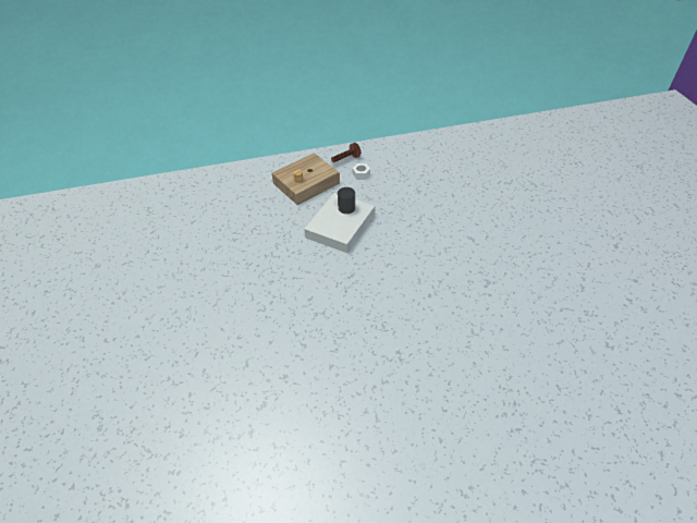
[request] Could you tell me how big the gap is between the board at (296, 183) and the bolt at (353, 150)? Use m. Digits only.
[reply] 0.014
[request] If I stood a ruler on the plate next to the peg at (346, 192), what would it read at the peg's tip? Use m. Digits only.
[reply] 0.023
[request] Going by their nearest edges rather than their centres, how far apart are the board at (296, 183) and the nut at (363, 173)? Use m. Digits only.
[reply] 0.021
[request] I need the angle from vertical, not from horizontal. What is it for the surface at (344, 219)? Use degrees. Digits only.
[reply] 89
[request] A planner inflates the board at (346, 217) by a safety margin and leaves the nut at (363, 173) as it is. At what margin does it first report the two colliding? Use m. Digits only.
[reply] 0.048
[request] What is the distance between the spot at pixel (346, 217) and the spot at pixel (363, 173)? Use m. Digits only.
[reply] 0.086
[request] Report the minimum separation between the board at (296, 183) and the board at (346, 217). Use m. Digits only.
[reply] 0.023
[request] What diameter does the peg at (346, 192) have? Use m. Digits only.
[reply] 0.020
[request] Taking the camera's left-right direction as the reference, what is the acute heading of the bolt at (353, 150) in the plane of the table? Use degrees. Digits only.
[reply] 35
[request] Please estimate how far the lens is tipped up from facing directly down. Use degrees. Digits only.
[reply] 43
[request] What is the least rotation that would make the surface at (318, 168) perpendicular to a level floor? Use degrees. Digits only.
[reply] 89
